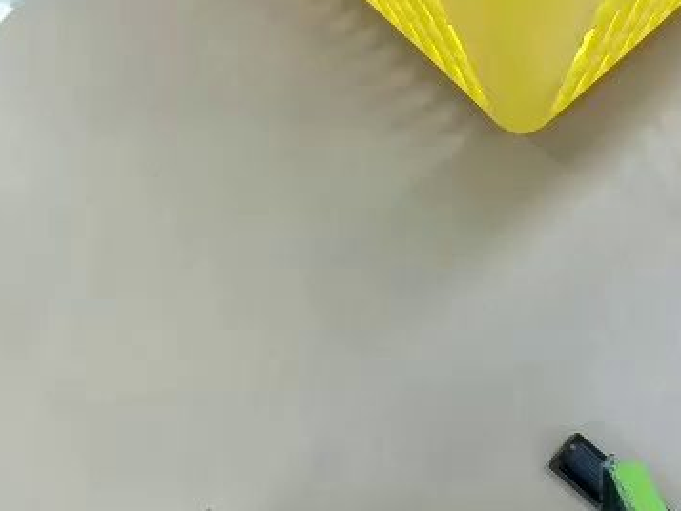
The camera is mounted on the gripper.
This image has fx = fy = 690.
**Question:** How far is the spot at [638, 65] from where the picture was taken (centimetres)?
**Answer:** 24.3

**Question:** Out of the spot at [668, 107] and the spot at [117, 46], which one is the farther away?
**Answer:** spot at [117, 46]

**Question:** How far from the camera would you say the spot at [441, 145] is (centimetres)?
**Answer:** 25.6

